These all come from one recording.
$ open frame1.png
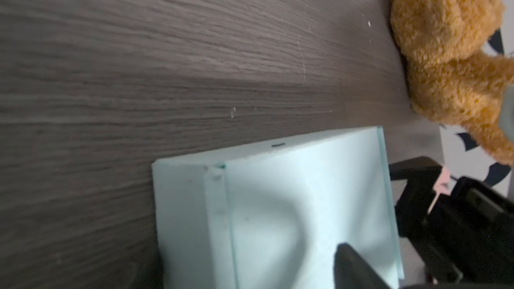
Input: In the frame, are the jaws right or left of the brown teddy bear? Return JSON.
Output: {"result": "left"}
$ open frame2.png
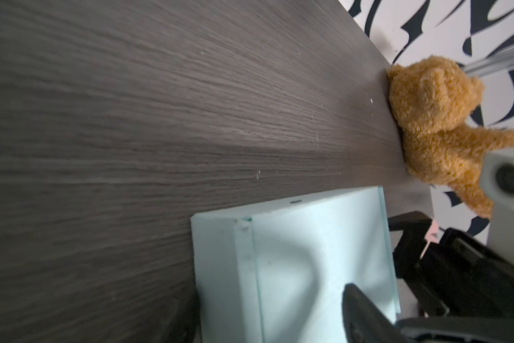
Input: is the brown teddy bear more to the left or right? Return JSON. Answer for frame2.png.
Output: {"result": "right"}
